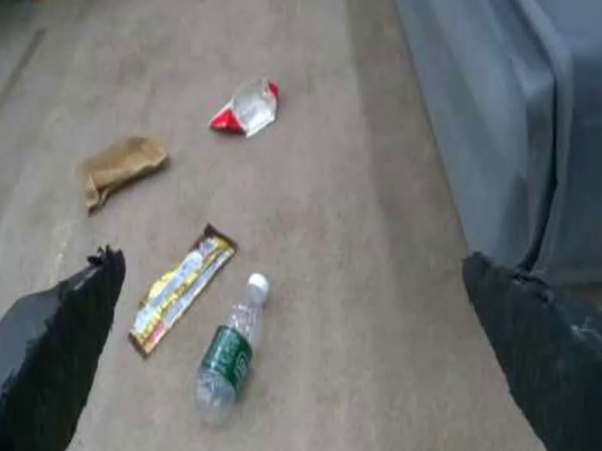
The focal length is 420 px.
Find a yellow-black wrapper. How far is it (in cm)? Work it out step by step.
Pixel: (180, 292)
Edges: (161, 275), (193, 302)
Span in the image = sqrt((193 - 161)^2 + (302 - 275)^2) = 42 px
Actual span ≈ 7.3 cm
Distance from the camera = focal length * actual span / span in the image = 420 * 7.3 / 42 = 73.0 cm
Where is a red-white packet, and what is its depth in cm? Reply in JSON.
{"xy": [245, 108], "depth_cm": 88.4}
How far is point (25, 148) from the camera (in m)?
1.007
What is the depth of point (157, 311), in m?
0.678
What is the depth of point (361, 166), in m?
0.779
